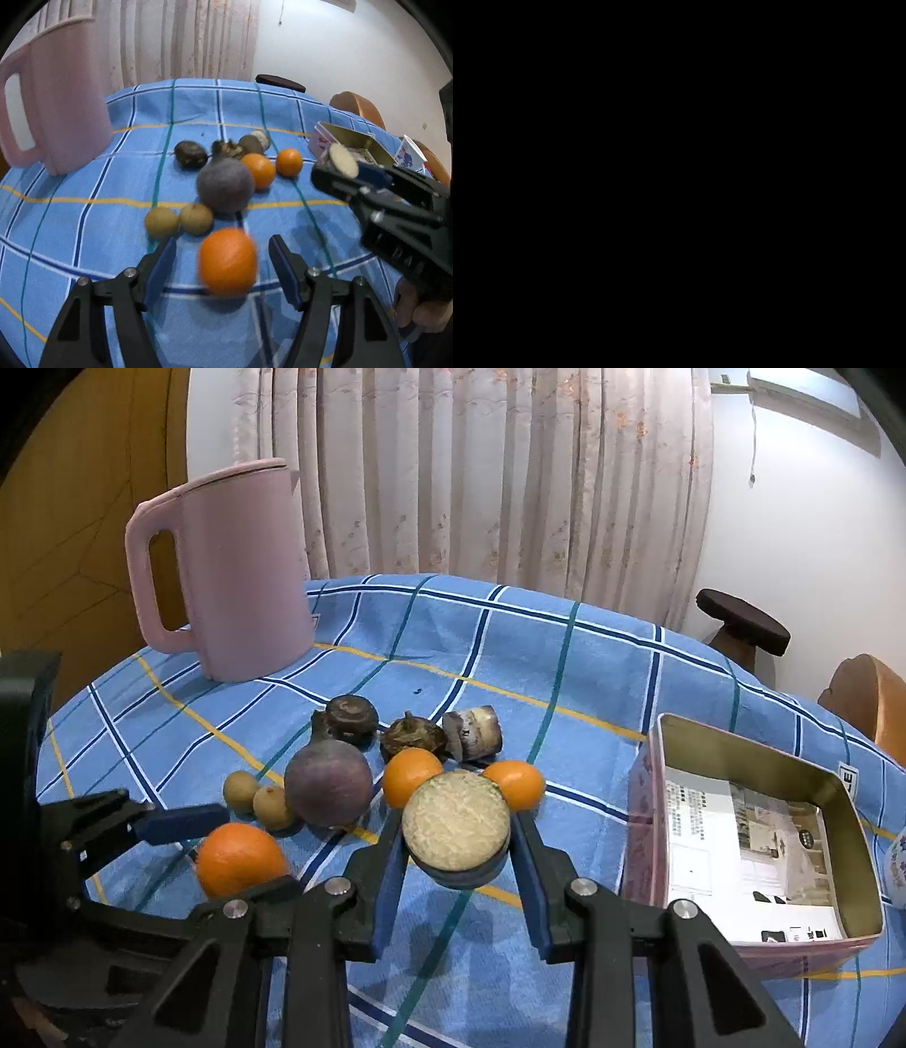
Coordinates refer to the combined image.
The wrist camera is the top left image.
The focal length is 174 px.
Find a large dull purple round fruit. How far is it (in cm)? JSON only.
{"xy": [225, 188], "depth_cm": 13.0}
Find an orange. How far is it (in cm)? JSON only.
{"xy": [228, 262], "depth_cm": 9.0}
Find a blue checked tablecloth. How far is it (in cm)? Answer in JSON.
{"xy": [85, 226], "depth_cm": 12.6}
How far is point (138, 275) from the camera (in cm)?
6.8
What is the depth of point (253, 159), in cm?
17.2
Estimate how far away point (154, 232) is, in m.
0.12
